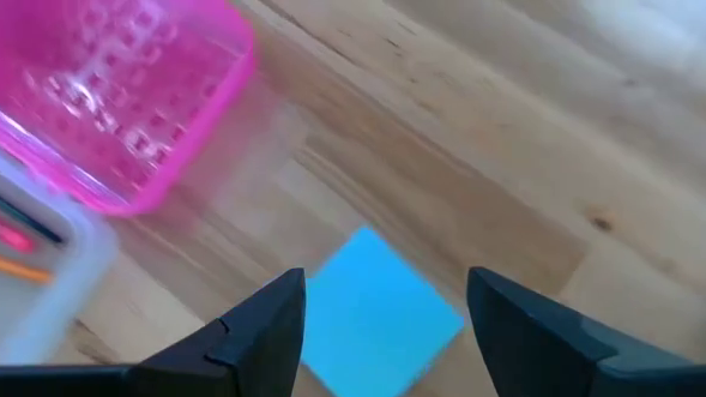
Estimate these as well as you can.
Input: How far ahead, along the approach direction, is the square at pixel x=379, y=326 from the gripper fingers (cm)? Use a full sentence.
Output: Along the tool axis, the square at pixel x=379, y=326 sits beyond the tool tip by 8.2 cm.
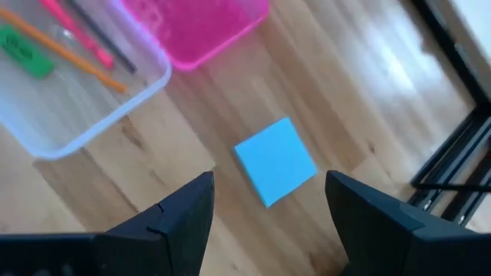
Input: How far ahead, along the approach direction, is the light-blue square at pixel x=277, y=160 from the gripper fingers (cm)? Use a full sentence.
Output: Along the tool axis, the light-blue square at pixel x=277, y=160 sits beyond the tool tip by 16.8 cm.
